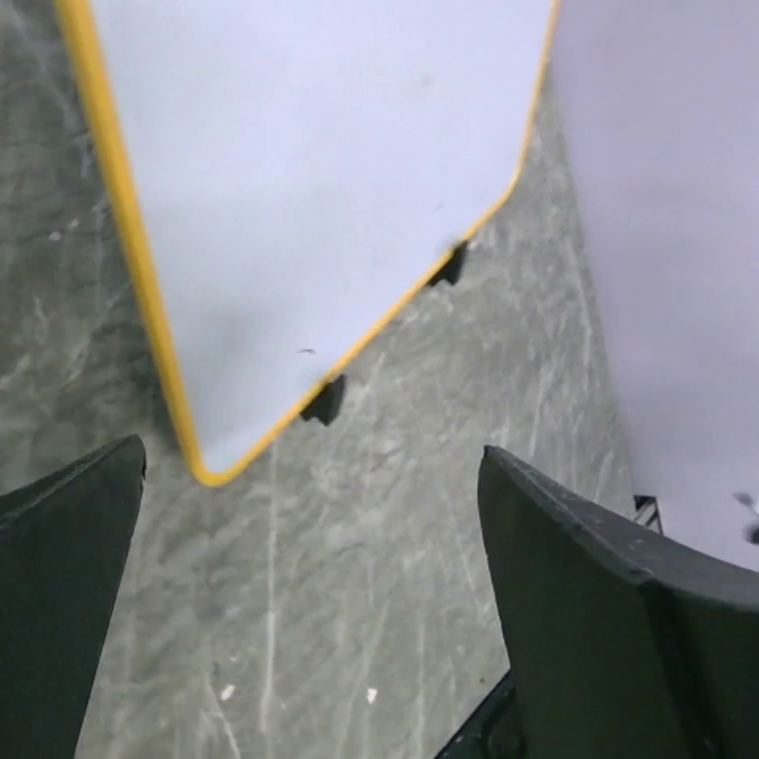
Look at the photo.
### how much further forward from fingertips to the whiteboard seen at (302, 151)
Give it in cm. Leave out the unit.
13.1

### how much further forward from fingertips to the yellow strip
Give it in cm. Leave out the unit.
6.0

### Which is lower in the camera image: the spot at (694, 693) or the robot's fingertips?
the spot at (694, 693)

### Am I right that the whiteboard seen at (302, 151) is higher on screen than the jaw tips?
yes

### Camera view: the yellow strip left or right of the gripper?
left

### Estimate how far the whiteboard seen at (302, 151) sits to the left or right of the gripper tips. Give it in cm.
left 0.8

